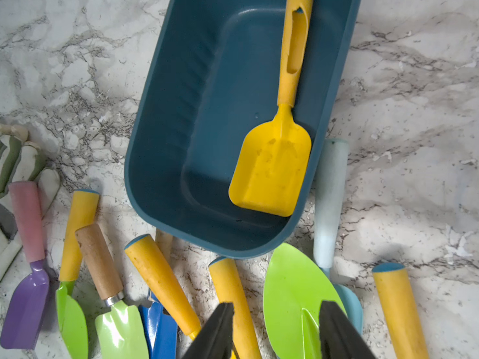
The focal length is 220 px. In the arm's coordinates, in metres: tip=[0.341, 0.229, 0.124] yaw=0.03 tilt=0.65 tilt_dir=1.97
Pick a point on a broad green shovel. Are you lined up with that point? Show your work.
Broad green shovel: pixel (294, 286)
Where the gripper would land if lowered vertically: (301, 272)
Gap right in the picture ≈ -0.007 m
Gap up in the picture ≈ -0.012 m
Picture right, in the arm's axes = (cos(yaw), sin(yaw)) = (cos(0.03), sin(0.03)) = (1.000, 0.030)
Picture up, in the arm's axes = (-sin(yaw), cos(yaw)) = (-0.030, 1.000)
Move = gap right * picture right + gap up * picture up = -0.007 * (1.000, 0.030) + (-0.012) * (-0.030, 1.000) = (-0.007, -0.012) m
Goal = tip + move = (0.341, 0.229) + (-0.007, -0.012) = (0.334, 0.217) m
Length of the move = sqrt((-0.007)^2 + (-0.012)^2) = 0.014 m
Lined up (within 0.02 m)? 0.014 < 0.02, so yes
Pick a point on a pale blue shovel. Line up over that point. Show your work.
Pale blue shovel: pixel (330, 201)
Where the gripper would land if lowered vertically: (301, 272)
Gap right in the picture ≈ 0.025 m
Gap up in the picture ≈ 0.055 m
Picture right, in the arm's axes = (cos(yaw), sin(yaw)) = (cos(0.03), sin(0.03)) = (1.000, 0.030)
Picture up, in the arm's axes = (-sin(yaw), cos(yaw)) = (-0.030, 1.000)
Move = gap right * picture right + gap up * picture up = 0.025 * (1.000, 0.030) + 0.055 * (-0.030, 1.000) = (0.023, 0.056) m
Goal = tip + move = (0.341, 0.229) + (0.023, 0.056) = (0.364, 0.285) m
Length of the move = sqrt(0.023^2 + 0.056^2) = 0.061 m
Already lined up (within 0.02 m)? 0.061 >= 0.02, so no
